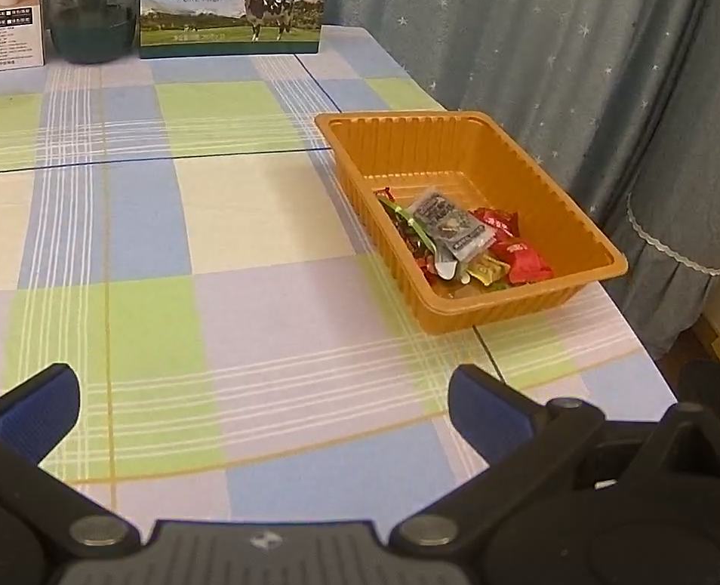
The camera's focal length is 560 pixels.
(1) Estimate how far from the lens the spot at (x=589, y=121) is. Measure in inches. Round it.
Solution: Roughly 51 inches
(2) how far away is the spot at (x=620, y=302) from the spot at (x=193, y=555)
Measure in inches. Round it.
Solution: Roughly 65 inches
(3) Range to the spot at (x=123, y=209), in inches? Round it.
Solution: Roughly 19 inches
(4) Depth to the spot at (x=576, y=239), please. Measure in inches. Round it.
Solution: Roughly 20 inches
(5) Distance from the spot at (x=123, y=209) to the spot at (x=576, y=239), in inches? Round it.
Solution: Roughly 17 inches
